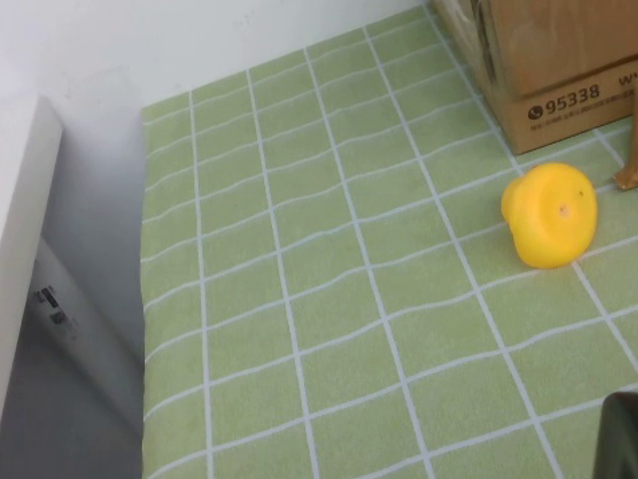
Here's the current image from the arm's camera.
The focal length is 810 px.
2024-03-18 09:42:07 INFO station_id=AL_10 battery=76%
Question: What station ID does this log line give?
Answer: AL_10

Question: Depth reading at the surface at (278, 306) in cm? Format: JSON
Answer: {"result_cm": 43.8}

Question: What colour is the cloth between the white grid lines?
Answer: Light green

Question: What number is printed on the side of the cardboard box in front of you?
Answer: The number printed on the box is 95338.

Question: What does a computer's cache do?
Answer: A cache keeps recently or often used data close at hand so it can be fetched faster.

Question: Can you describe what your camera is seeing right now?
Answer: A rounded object sits near a cardboard box on a checked cloth, with pale surfaces along the left side and a dark shape at the lower right edge.

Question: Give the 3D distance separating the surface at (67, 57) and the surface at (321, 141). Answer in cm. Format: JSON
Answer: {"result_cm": 21.3}

